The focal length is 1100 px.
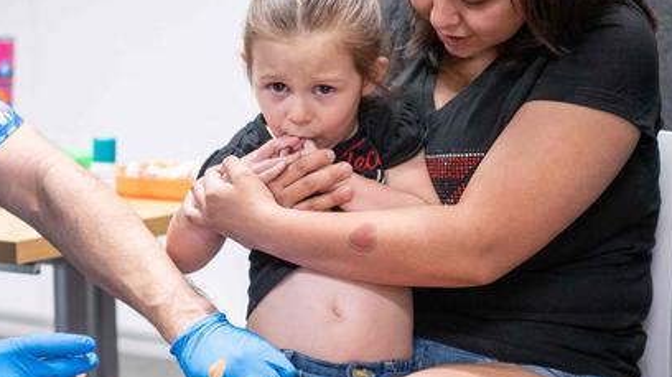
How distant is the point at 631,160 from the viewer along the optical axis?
129cm

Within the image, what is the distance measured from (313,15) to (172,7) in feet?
7.06

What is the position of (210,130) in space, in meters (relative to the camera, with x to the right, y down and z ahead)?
(-0.38, -0.17, 3.28)

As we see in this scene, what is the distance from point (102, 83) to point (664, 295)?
2.40 meters

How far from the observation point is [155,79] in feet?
11.0

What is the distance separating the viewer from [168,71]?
10.9 feet

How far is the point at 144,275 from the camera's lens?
1344 mm

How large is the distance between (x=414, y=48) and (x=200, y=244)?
36 centimetres

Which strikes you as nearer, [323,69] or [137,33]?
[323,69]

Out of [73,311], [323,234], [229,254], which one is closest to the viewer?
[323,234]

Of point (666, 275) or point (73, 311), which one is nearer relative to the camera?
point (666, 275)

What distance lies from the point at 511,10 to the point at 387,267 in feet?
1.07

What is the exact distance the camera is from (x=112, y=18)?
11.1 ft

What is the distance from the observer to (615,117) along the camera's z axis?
1.20 m

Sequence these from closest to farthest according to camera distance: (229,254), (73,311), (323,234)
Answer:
(323,234) < (73,311) < (229,254)

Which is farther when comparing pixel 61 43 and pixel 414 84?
pixel 61 43

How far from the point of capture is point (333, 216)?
1.20 metres

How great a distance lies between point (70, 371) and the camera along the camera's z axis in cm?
122

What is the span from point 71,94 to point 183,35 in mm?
466

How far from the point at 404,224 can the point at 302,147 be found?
0.60ft

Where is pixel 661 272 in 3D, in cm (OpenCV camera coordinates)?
(40, 10, 139)

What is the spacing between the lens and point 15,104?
11.8 ft

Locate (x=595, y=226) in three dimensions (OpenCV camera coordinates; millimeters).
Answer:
(293, 43, 1266)
